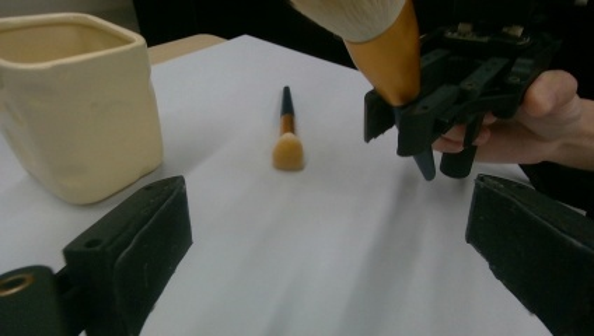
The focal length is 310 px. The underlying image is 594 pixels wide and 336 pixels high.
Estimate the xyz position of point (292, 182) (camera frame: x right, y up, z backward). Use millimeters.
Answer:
(-5, -13, -279)

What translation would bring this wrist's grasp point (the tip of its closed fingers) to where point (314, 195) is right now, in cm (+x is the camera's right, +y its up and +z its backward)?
(0.5, -1.6, -15.7)

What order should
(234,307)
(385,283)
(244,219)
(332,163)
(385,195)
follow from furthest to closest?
(332,163), (385,195), (244,219), (385,283), (234,307)

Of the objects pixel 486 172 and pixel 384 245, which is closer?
pixel 384 245

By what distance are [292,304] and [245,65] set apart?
380mm

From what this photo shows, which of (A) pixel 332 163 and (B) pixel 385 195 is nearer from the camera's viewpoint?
(B) pixel 385 195

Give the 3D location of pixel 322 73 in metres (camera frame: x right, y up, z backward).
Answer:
(0.041, 0.153, -0.489)

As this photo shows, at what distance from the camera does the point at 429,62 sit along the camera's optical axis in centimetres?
18.8

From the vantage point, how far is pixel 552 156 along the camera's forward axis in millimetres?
242

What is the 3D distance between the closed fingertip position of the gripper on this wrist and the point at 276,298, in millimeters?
113

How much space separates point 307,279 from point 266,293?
2.9 cm

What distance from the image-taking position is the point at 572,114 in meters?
0.190

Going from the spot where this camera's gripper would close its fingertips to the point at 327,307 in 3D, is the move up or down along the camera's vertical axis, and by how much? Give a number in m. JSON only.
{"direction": "down", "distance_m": 0.082}

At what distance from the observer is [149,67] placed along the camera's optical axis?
20.8cm

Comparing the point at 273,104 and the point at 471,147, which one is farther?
the point at 273,104

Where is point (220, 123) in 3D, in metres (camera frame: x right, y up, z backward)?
(-0.085, 0.049, -0.335)

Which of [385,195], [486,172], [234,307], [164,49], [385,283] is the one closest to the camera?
[234,307]

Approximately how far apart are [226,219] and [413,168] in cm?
20.4

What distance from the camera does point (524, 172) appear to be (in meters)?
0.342

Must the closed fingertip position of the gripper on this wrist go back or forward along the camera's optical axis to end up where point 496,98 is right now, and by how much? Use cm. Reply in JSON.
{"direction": "forward", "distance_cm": 3.7}

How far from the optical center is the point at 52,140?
18.0 cm

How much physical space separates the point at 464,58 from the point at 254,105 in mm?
246

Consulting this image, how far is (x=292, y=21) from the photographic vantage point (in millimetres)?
1009

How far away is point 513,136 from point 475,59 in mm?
85

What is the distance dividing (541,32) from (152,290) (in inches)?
9.55

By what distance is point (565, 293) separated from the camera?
0.062m

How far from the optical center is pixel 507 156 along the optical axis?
245 mm
